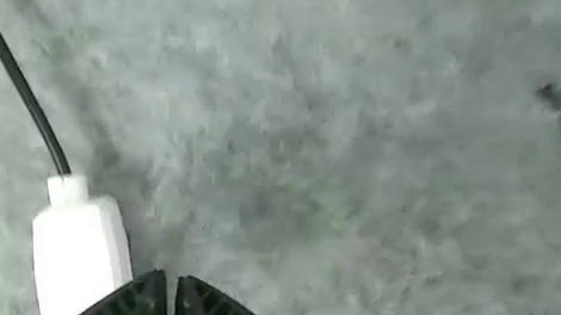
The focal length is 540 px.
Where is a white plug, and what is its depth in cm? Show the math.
Pixel: (82, 263)
Edges: (33, 259), (128, 247)
Size in the image = √((128 − 33)² + (259 − 247)²) = 96 px
Actual size ≈ 2.6 cm
Distance = focal length × actual size / size in the image = 540 × 2.6 / 96 = 14.6 cm
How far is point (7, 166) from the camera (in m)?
0.156
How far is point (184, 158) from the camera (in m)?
0.156
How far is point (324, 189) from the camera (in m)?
0.157
